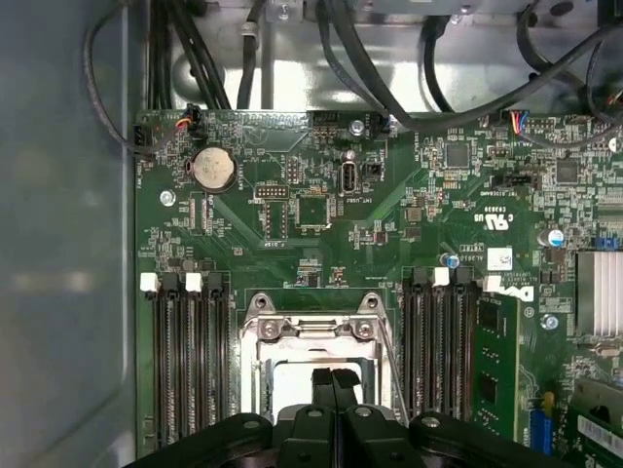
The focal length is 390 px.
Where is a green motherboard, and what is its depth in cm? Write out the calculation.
Pixel: (481, 233)
Edges: (139, 283), (615, 291)
Apparent span = sqrt((615 - 139)^2 + (291 - 283)^2) = 476 px
Actual span: about 22.7 cm
Depth = focal length * actual span / apparent span = 390 * 22.7 / 476 = 18.6 cm
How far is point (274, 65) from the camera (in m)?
0.208
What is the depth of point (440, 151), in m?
0.196
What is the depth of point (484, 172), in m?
0.197
